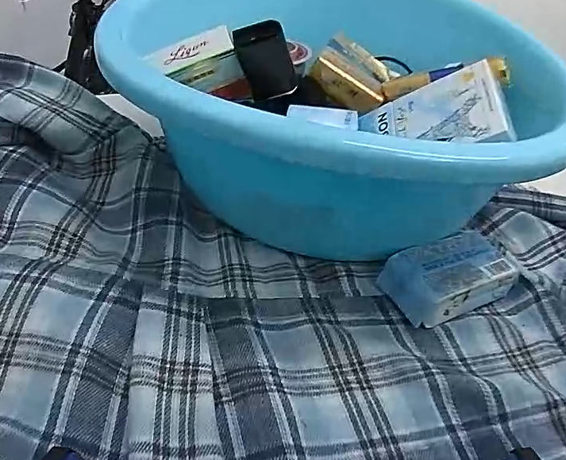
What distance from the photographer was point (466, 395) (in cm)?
21.2

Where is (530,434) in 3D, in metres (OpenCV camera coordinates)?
(0.121, 0.095, 0.199)

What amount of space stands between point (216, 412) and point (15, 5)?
1791 mm

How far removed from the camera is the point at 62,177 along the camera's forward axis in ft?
0.999

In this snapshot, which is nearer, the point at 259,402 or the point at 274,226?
the point at 259,402

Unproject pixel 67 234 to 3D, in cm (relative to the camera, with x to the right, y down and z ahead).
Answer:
(-11.9, 0.0, 25.3)

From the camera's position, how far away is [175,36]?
0.324 meters

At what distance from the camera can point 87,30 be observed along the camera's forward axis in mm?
897

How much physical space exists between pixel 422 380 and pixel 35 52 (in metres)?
2.028

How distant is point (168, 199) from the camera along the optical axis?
0.994 ft

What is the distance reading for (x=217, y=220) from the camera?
31.1cm

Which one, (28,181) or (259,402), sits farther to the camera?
(28,181)

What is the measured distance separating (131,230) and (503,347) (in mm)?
229

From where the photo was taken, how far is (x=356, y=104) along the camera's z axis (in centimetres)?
31.8

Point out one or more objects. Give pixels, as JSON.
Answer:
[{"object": "blue basin", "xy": [452, 189]}]

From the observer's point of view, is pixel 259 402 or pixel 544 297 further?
pixel 544 297

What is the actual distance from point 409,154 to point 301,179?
5.9 cm

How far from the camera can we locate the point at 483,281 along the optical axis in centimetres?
25.8
